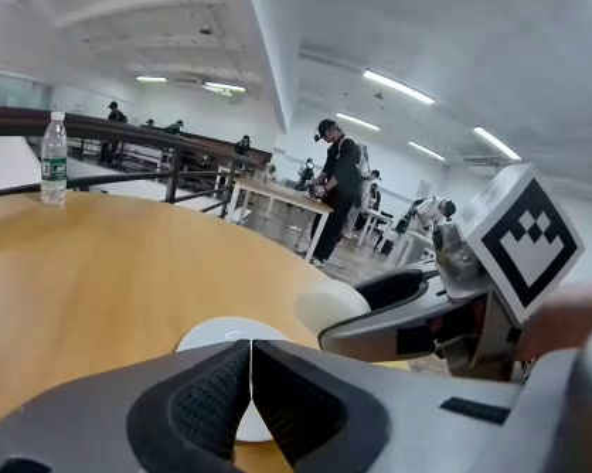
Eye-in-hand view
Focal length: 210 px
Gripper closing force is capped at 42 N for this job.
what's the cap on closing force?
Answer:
42 N
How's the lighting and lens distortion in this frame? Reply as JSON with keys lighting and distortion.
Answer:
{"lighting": "bright indoor, ceiling strip lights", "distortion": "strong wide-angle"}
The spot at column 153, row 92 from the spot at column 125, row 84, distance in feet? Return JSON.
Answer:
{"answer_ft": 3.9}
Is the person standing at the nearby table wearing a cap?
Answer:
Yes, they have a dark cap on.
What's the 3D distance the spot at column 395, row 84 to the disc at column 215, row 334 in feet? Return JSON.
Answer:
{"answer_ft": 14.1}
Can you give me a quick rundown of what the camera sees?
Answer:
A dark-jawed gripper is over a round wooden table with a white round plate-like item and a clear bottle on it, and a second gripper with a black-and-white marker cube is on the right. Behind that is a big white-walled room where several people in dark clothes are standing around, one of them at a nearby table.
